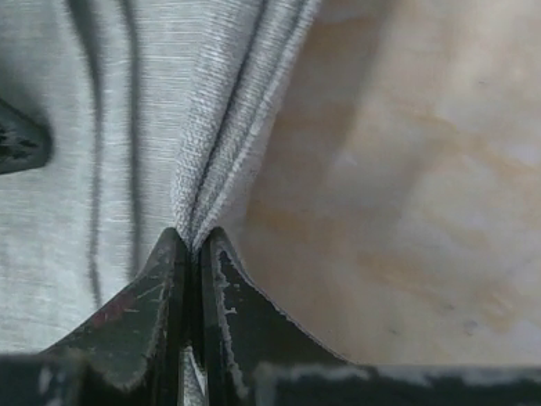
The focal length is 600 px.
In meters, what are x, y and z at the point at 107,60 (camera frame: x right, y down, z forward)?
(-0.052, -0.045, 0.184)

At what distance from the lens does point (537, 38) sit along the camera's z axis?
139mm

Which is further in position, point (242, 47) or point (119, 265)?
point (119, 265)

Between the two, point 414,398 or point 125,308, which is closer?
point 414,398

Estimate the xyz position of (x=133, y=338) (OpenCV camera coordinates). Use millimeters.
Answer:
(-19, 18, 82)

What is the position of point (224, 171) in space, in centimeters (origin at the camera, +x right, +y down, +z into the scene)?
(-1.0, -0.7, 13.2)

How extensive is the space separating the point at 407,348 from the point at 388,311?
0.44 inches

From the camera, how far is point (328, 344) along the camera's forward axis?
18.0 centimetres

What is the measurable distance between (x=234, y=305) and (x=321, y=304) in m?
0.086

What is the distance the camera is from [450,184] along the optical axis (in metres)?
0.155

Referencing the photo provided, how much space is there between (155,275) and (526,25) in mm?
100

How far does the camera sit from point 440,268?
16.0 cm

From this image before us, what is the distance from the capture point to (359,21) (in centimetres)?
15.6

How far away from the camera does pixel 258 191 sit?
0.180 m

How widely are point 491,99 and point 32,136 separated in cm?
14.3

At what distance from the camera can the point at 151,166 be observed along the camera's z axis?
0.614 feet

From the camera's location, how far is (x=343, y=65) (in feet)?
0.526

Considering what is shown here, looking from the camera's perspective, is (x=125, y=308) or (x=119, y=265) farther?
(x=119, y=265)

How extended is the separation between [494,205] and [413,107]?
0.031 m

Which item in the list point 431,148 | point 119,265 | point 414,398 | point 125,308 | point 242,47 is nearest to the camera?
point 414,398

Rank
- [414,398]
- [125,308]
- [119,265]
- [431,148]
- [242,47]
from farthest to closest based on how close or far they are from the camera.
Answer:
[119,265] > [431,148] > [242,47] > [125,308] > [414,398]

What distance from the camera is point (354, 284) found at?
0.566 ft

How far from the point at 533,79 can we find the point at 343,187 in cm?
5.4
